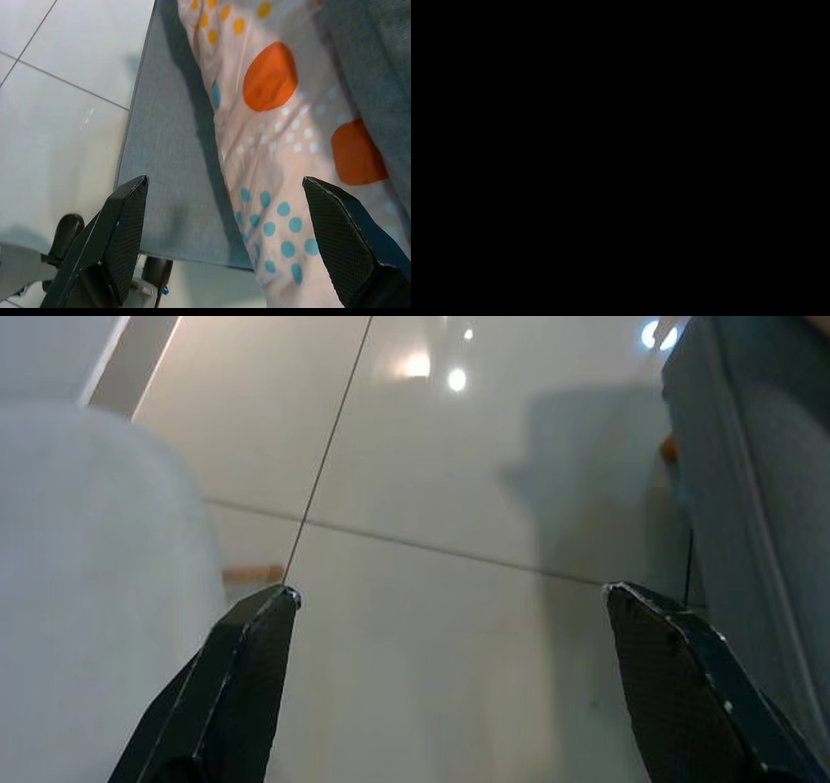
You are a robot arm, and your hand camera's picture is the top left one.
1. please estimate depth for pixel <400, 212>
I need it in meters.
Depth: 0.160 m.
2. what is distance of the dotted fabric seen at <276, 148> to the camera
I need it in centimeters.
About 22.2 cm from the camera.
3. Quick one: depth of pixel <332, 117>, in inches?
8.1 in.
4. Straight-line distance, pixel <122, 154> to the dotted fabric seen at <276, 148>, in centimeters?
19.6 cm or so.
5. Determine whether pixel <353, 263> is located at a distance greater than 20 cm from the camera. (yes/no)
no
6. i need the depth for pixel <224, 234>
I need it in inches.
I'd say 11.7 in.
